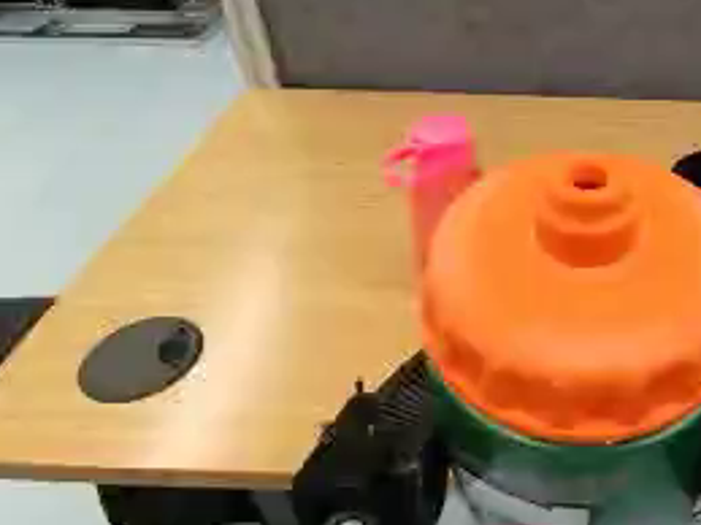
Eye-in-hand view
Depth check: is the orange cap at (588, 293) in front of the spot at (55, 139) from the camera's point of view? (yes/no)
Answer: yes
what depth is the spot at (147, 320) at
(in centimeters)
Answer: approx. 66.4 cm
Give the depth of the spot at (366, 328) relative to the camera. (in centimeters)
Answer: approx. 60.4 cm
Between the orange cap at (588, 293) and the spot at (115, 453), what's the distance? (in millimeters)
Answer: approx. 510 mm
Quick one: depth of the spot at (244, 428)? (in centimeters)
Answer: approx. 54.9 cm
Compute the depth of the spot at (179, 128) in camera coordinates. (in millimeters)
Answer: approx. 2523 mm
